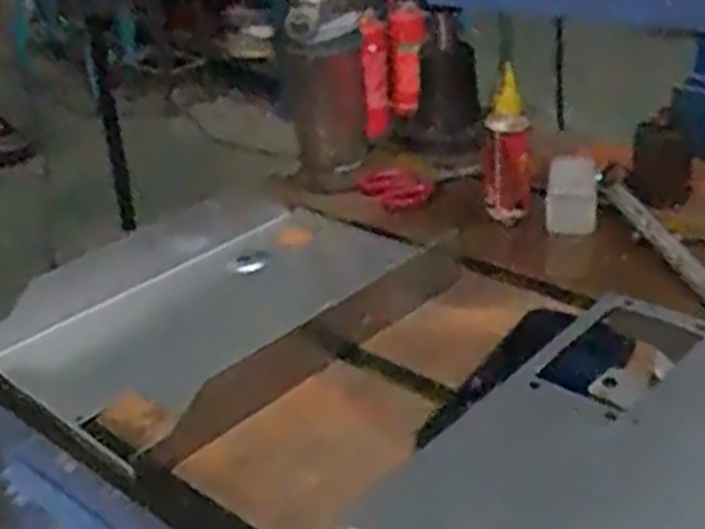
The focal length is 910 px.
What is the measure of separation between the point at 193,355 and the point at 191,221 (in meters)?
0.137

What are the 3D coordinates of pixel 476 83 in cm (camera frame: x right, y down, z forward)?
(12.9, -18.7, 93.4)

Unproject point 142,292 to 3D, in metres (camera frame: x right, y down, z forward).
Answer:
(-0.167, 0.022, 0.735)

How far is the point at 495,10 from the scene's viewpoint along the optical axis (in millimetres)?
892

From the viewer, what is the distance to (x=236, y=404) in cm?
56.2

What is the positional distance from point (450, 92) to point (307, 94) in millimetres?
162

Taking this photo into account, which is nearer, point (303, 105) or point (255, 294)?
point (255, 294)

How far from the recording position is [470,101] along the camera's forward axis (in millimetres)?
939

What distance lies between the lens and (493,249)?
2.563 ft

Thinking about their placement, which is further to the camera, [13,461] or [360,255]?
[360,255]

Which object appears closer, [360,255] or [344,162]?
[360,255]

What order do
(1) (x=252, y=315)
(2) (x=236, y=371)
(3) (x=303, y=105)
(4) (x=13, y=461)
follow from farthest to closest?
(3) (x=303, y=105) > (1) (x=252, y=315) > (4) (x=13, y=461) > (2) (x=236, y=371)

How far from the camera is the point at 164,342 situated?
727 mm

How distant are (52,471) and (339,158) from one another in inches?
16.16

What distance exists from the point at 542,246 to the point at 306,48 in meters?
0.287

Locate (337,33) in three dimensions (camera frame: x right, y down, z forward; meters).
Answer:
(-0.014, -0.220, 0.859)

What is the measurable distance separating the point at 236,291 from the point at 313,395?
181mm

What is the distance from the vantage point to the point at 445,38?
925 mm

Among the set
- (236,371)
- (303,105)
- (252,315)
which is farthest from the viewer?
(303,105)

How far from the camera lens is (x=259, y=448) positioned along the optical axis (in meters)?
0.590

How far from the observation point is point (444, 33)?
0.921 metres

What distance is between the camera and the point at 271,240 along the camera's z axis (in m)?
0.796

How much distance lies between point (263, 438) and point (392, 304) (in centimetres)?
14.1
